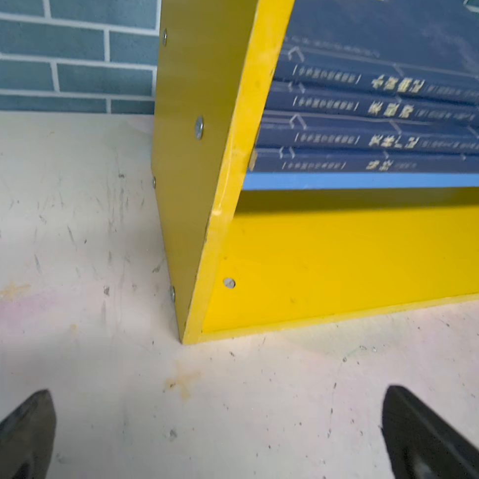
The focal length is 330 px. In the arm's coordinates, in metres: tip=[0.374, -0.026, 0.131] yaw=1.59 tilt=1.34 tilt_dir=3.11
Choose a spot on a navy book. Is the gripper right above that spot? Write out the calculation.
Navy book: at (379, 34)
Spot straight below the gripper: below the picture
Gap right in the picture ≈ 0.075 m
Gap up in the picture ≈ 0.144 m
Picture right, in the arm's axes = (cos(yaw), sin(yaw)) = (cos(1.59), sin(1.59)) = (-0.019, 1.000)
Picture up, in the arm's axes = (-sin(yaw), cos(yaw)) = (-1.000, -0.019)
Move = gap right × picture right + gap up × picture up = 0.075 × (-0.019, 1.000) + 0.144 × (-1.000, -0.019) = (-0.145, 0.072) m
Target = tip + move = (0.374, -0.026) + (-0.145, 0.072) = (0.229, 0.046) m
Length of the move = √((-0.145)² + 0.072²) = 0.162 m
Lined up (within 0.02 m)? 0.162 ≥ 0.02, so no
